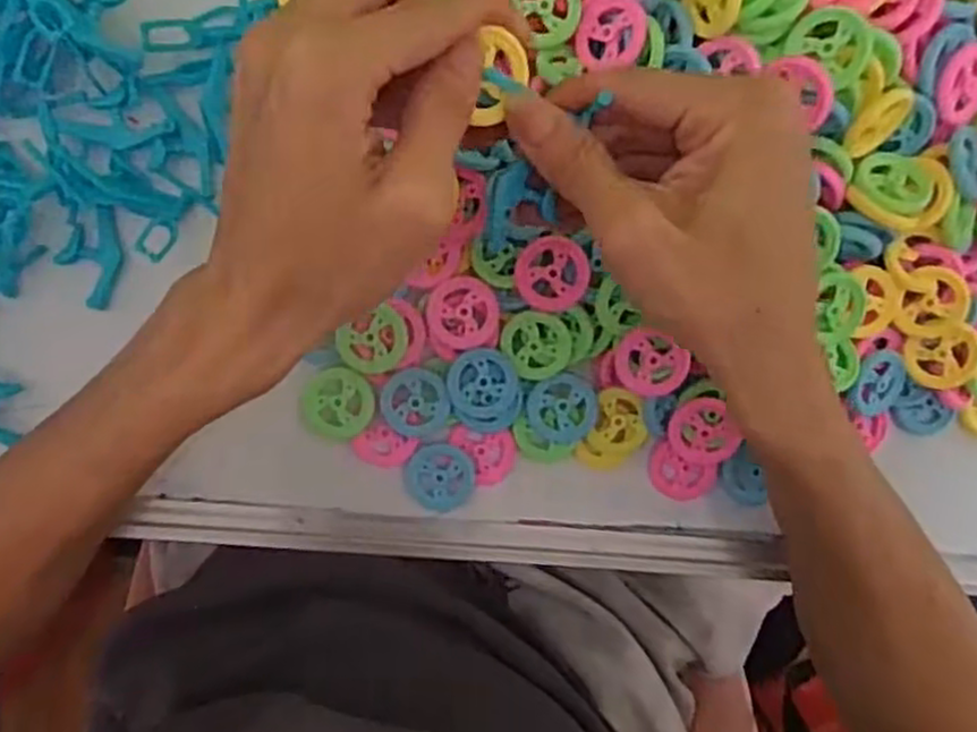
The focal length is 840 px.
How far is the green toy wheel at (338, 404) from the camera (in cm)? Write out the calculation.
Edges: (299, 403), (376, 403)
Real span ~ 3.2 cm
Span in the image = 376 - 299 = 77 px
Depth = focal length * real span / span in the image = 840 * 3.2 / 77 = 34.9 cm
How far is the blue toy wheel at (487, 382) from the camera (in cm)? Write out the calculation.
Edges: (483, 348), (483, 426)
Real span ~ 3.3 cm
Span in the image = 426 - 348 = 78 px
Depth = focal length * real span / span in the image = 840 * 3.3 / 78 = 35.5 cm
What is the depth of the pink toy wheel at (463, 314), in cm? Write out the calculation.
Edges: (463, 276), (463, 351)
Real span ~ 3.1 cm
Span in the image = 351 - 276 = 75 px
Depth = focal length * real span / span in the image = 840 * 3.1 / 75 = 34.7 cm
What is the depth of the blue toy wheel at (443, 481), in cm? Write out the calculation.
Edges: (402, 476), (476, 476)
Real span ~ 3.2 cm
Span in the image = 476 - 402 = 74 px
Depth = focal length * real span / span in the image = 840 * 3.2 / 74 = 36.3 cm
